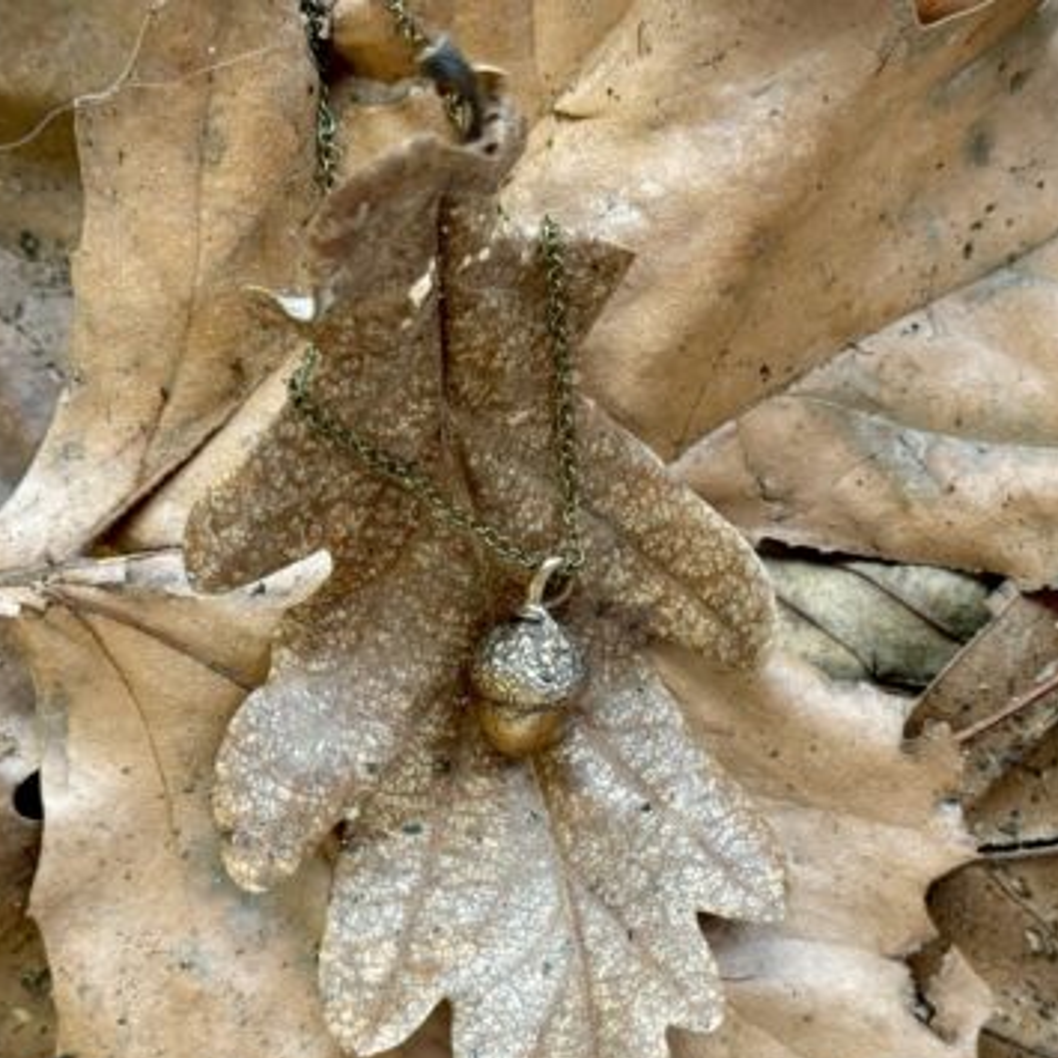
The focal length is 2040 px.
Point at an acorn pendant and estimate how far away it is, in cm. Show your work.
Position in the image: (526, 678)
Edge pixels: (514, 758), (543, 567)
Apparent size = sqrt((543 - 514)^2 + (758 - 567)^2) = 193 px
Real size: about 1.9 cm
Depth = focal length * real size / apparent size = 2040 * 1.9 / 193 = 20.1 cm
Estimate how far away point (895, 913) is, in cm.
21.6
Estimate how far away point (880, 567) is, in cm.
22.9
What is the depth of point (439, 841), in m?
0.209
